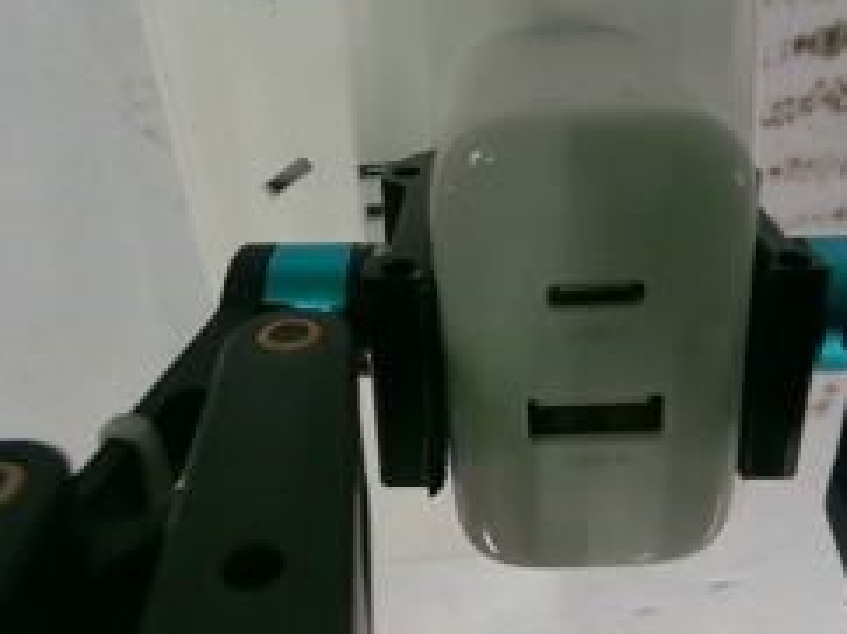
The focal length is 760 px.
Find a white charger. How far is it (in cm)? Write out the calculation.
Position in the image: (596, 183)
Edge pixels: (439, 297), (747, 297)
Size in pixels = 747 − 439 = 308 px
Real size ≈ 3.2 cm
Distance from the camera = focal length × real size ÷ size in pixels = 760 × 3.2 ÷ 308 = 7.9 cm
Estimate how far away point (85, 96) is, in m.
0.14
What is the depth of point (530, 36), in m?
0.10
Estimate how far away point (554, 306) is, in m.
0.08
